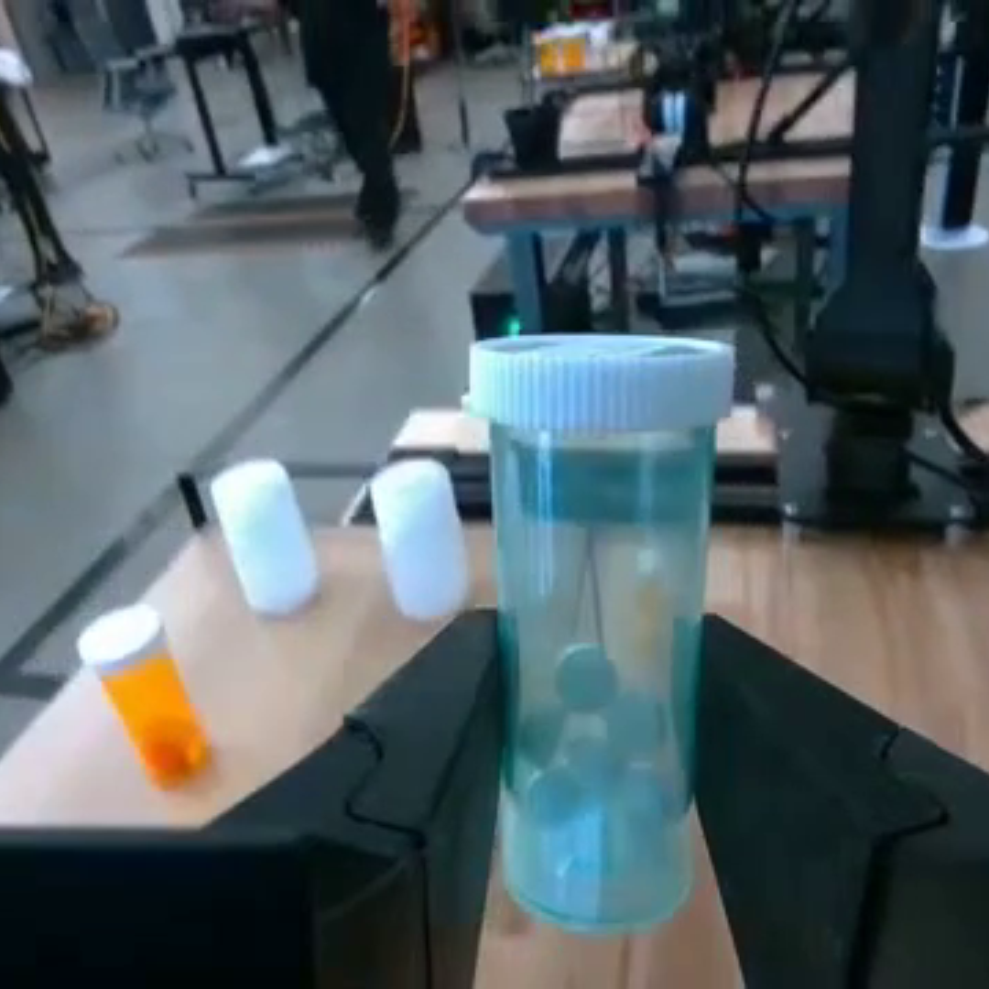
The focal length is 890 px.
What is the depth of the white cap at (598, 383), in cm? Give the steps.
Physical size: about 2.6 cm
Opposite edges: (471, 383), (732, 383)
Size in the image = 732 - 471 = 261 px
Distance = focal length * physical size / size in the image = 890 * 2.6 / 261 = 8.9 cm
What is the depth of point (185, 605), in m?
0.40
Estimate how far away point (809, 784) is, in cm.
7.0
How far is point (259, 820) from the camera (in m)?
0.06
